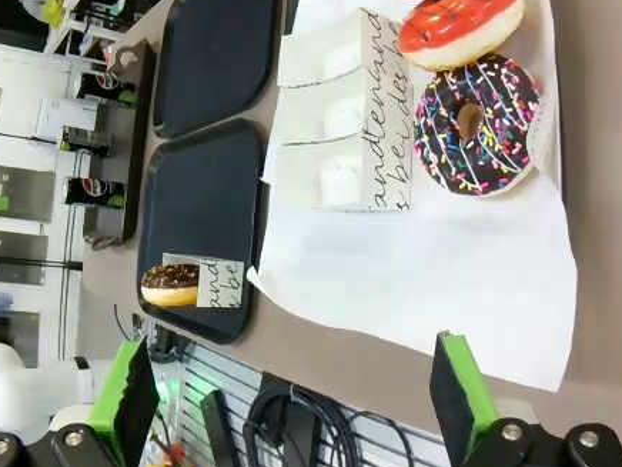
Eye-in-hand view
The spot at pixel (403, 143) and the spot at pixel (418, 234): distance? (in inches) approximately 2.8 inches
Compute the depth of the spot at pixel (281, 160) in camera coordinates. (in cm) approximately 47.6 centimeters
